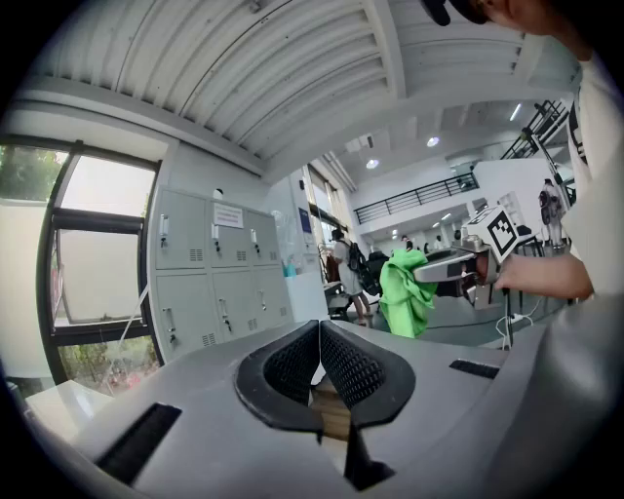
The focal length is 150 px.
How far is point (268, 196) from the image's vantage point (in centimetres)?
196.3

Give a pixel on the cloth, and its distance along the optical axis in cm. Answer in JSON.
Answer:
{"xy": [404, 292], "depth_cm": 20.8}

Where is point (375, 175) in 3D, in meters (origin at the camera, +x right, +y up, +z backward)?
(2.680, 3.263, -5.897)

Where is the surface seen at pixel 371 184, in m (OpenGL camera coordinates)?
(2.509, 2.873, -6.021)

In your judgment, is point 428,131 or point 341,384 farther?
point 428,131

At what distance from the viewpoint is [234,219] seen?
94.4cm

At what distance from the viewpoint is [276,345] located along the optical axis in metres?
0.07

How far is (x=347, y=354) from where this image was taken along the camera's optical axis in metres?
0.08

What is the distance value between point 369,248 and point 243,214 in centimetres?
601.4

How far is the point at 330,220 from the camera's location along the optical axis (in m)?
4.41

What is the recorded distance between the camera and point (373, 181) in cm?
596.0

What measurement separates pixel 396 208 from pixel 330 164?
126.13 inches

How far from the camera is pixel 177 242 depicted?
0.60m

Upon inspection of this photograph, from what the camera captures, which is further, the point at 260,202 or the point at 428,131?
the point at 428,131

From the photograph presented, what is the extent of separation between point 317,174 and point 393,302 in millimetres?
5367

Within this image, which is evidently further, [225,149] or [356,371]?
[225,149]

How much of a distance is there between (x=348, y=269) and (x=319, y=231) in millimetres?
1644

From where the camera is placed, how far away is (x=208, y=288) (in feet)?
2.26
